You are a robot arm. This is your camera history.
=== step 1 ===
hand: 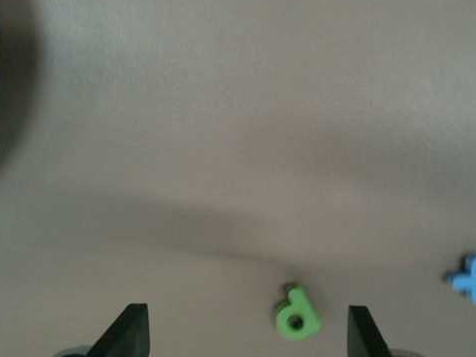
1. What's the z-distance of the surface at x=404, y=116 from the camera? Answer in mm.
209 mm.
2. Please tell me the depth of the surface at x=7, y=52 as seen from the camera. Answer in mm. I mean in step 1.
Depth: 219 mm.
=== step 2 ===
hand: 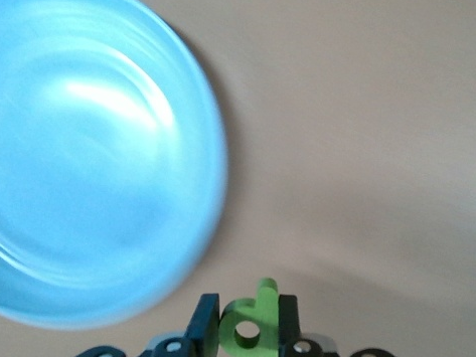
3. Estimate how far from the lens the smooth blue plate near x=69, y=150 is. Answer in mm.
248 mm, roughly.
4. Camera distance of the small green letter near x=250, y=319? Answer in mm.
148 mm, roughly.
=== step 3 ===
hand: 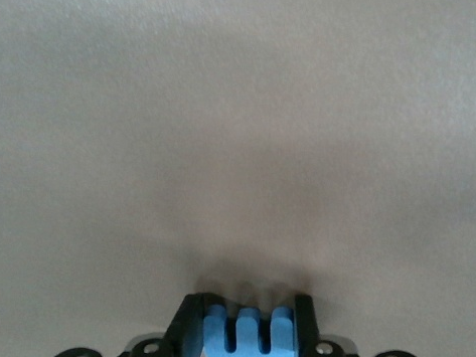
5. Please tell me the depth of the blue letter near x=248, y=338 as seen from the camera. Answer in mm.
That's 147 mm.
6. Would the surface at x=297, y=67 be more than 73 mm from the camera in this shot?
yes
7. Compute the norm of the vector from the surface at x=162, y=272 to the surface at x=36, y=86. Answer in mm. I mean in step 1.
approx 125 mm
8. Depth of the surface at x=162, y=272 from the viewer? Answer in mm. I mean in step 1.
Depth: 239 mm.
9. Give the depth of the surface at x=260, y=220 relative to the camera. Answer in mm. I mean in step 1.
It's roughly 228 mm from the lens.
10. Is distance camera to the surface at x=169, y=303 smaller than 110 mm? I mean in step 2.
no
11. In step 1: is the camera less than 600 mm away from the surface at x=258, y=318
yes
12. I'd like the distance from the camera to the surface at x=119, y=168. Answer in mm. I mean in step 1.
Roughly 228 mm.
